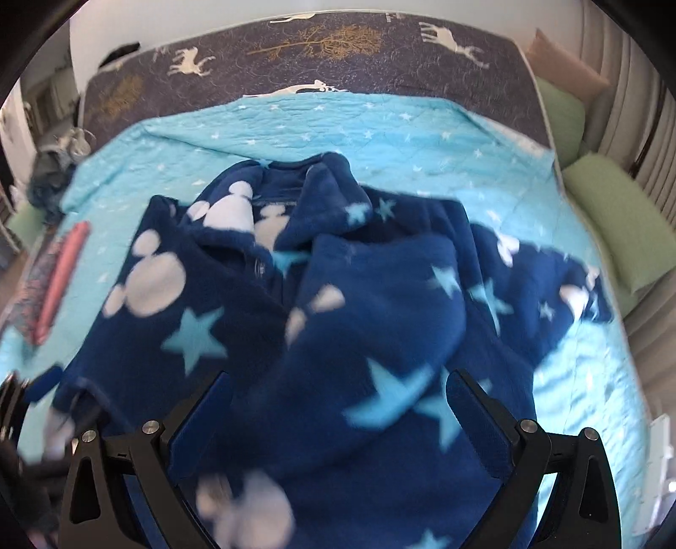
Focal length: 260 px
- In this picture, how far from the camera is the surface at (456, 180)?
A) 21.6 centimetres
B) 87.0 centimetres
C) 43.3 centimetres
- C
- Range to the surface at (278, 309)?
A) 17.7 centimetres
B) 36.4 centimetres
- A
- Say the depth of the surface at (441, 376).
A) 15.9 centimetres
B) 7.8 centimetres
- A
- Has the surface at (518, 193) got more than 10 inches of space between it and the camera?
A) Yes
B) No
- A
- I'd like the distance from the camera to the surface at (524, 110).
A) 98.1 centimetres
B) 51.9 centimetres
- B
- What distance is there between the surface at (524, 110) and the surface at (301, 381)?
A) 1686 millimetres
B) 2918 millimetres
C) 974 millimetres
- C
